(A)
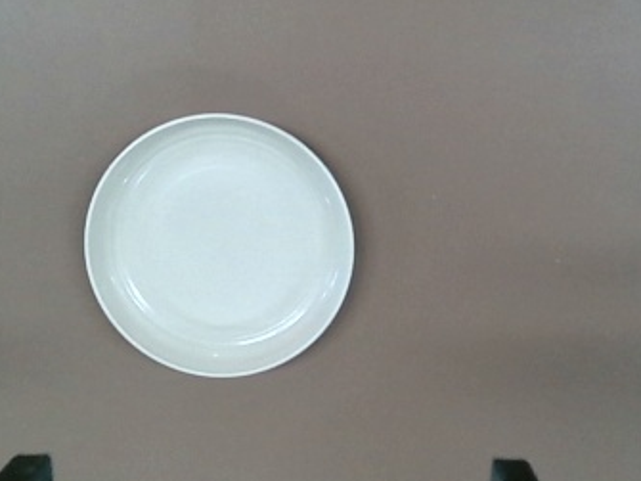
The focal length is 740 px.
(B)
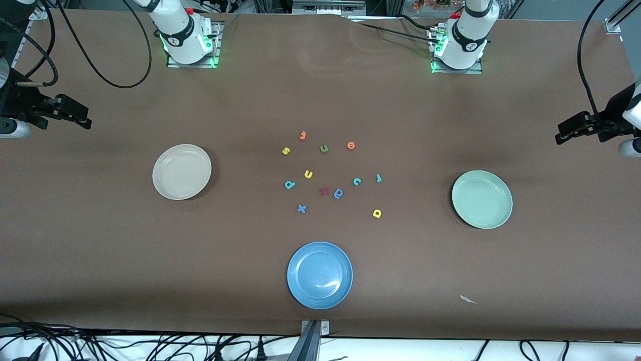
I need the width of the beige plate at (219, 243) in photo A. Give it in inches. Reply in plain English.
Close to 7.8 in.
